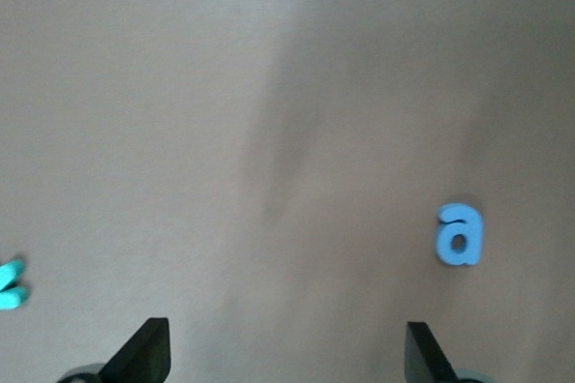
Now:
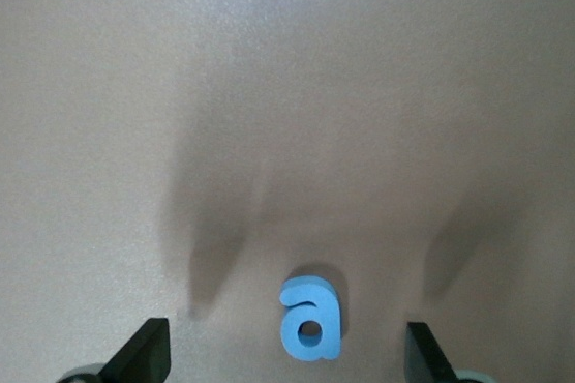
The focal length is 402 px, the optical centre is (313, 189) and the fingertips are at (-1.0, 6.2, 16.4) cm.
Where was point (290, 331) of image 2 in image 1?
[445, 242]
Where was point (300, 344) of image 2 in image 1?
[451, 252]
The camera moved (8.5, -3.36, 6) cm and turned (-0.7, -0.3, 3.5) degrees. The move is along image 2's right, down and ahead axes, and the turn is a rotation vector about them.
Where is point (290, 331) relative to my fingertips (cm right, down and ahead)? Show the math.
In image 1: (445, 242)
Lens distortion: small
With the camera's turn undone = (445, 242) rotated by (0.7, 0.3, -3.5) degrees = (450, 229)
Parallax in x = 450 - 290 = 160 px
Pixels from centre = 450 - 313 = 137 px
Depth = (focal length * move right - pixels from centre * move ahead) / parallax = (402 * 8.5 - 137 * 6) / 160 = (3417 - 822) / 160 = 2595 / 160 = 16.2 cm
Right of the camera = (x - centre x) * depth / focal length = (290 - 313) * 16.2 / 402 = -0.9 cm
Down from the camera = (y - centre y) * depth / focal length = (331 - 189) * 16.2 / 402 = 5.7 cm
From the fingertips = (right, down, depth) - fingertips = (-0.9, 5.7, 16.2) - (-1.0, 6.2, 16.4) = (0.1, -0.5, -0.2) cm
If I closed now, would that point be between the fingertips? yes
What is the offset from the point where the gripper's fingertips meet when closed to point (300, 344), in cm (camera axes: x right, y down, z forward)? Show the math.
In image 1: (451, 252)
Lens distortion: small
With the camera's turn undone = (451, 252) rotated by (0.7, 0.3, -3.5) degrees = (457, 238)
Parallax in x = 457 - 300 = 157 px
Pixels from centre = 457 - 313 = 144 px
Depth = (focal length * move right - pixels from centre * move ahead) / parallax = (402 * 8.5 - 144 * 6) / 157 = (3417 - 864) / 157 = 2553 / 157 = 16.3 cm
Right of the camera = (x - centre x) * depth / focal length = (300 - 313) * 16.3 / 402 = -0.5 cm
Down from the camera = (y - centre y) * depth / focal length = (344 - 189) * 16.3 / 402 = 6.3 cm
From the fingertips = (right, down, depth) - fingertips = (-0.5, 6.3, 16.3) - (-1.0, 6.2, 16.4) = (0.5, 0.1, -0.1) cm
If I closed now, would that point be between the fingertips? yes
